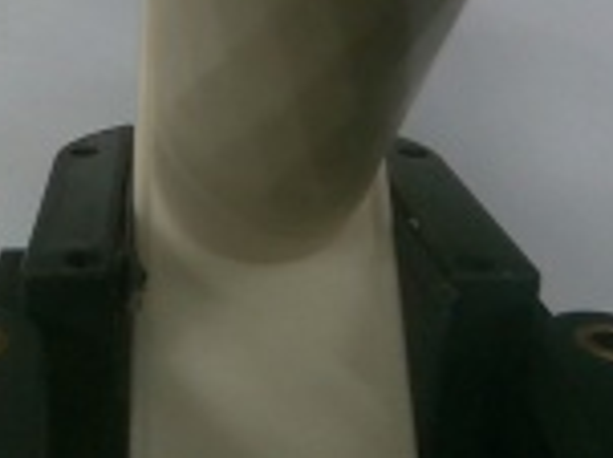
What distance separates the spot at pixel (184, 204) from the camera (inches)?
about 3.3in

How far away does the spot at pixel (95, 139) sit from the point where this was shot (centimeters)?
about 11.0cm

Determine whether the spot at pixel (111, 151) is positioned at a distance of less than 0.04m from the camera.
no

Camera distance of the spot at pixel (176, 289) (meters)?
about 0.085m

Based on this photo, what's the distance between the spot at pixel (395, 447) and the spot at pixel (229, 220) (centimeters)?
about 2.5cm

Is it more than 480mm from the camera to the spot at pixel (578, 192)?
no

